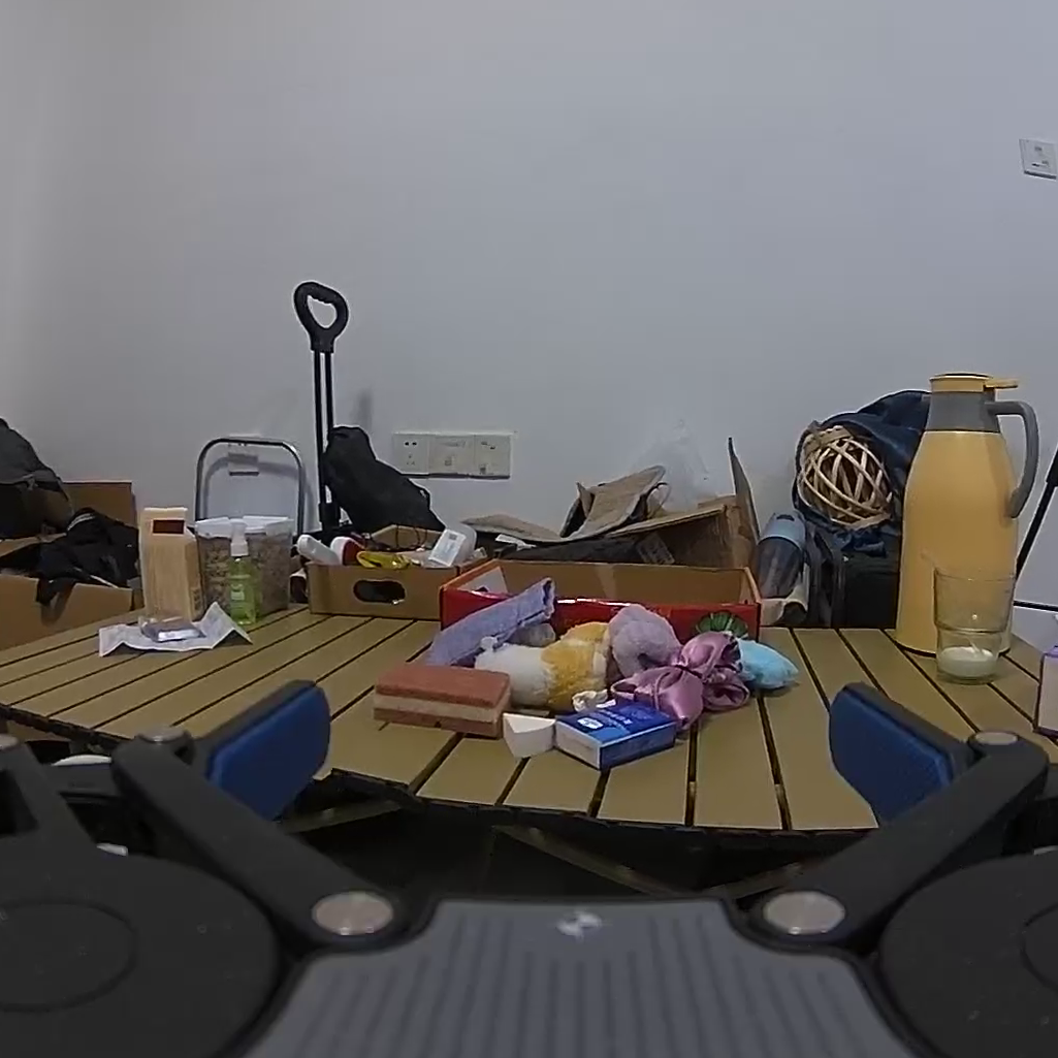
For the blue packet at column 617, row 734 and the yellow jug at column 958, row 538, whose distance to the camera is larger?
the yellow jug

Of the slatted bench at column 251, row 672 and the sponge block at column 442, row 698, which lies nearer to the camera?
the sponge block

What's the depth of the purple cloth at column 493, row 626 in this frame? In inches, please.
27.8in

